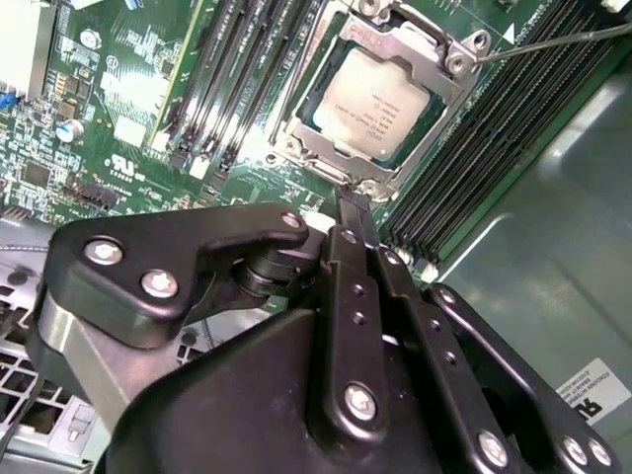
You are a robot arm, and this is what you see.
The distance between the lens and pixel (546, 248) is 0.176 meters.
Checking pixel (468, 212) against pixel (465, 407), the farther from the camera turns out to be pixel (468, 212).
The 3D distance between pixel (290, 55) and pixel (581, 83) comes to 0.134 meters.
Pixel (581, 83) sits 0.179 meters from the camera.
